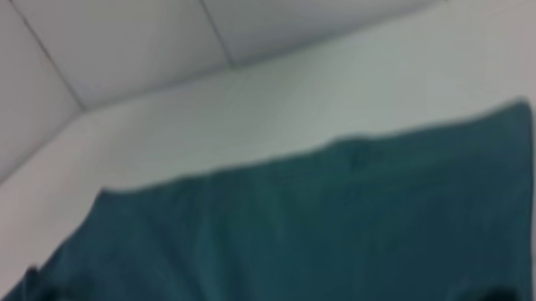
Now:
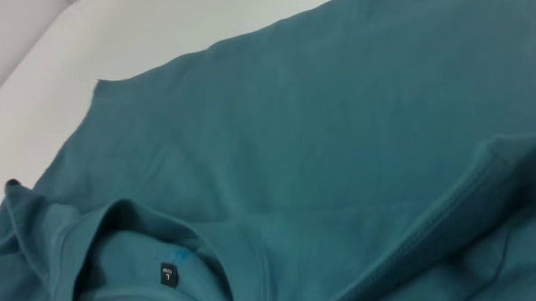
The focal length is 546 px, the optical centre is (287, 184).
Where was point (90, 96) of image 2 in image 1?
[92, 202]
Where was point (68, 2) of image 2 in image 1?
[82, 110]
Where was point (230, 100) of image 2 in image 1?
[221, 229]
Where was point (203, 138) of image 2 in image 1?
[191, 263]
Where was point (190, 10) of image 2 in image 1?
[195, 134]
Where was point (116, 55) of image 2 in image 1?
[121, 167]
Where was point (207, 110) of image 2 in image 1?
[198, 235]
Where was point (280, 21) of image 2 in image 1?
[275, 159]
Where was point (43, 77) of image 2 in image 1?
[48, 177]
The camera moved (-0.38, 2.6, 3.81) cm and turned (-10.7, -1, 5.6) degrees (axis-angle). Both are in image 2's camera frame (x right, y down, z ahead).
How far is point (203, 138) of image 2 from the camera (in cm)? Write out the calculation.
In image 1: (191, 263)
Lens distortion: small
Without the rotation = (191, 263) rotated by (10.7, 1, -5.6) degrees = (205, 169)
Disparity in y = 169 - 138 = 31 px
Pixels from centre = 169 - 184 = -15 px
Depth = (focal length × move down - pixels from centre × move ahead) / disparity = (546 × 2.6 - (-15) × 3.81) / 31 = (1419.6 - (-57.15)) / 31 = 1476.75 / 31 = 47.6 cm
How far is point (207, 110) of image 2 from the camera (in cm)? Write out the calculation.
In image 1: (198, 235)
Lens distortion: small
Without the rotation = (198, 235) rotated by (10.7, 1, -5.6) degrees = (208, 141)
Disparity in y = 141 - 110 = 31 px
Pixels from centre = 141 - 184 = -43 px
Depth = (focal length × move down - pixels from centre × move ahead) / disparity = (546 × 2.6 - (-43) × 3.81) / 31 = (1419.6 - (-163.83)) / 31 = 1583.43 / 31 = 51.1 cm
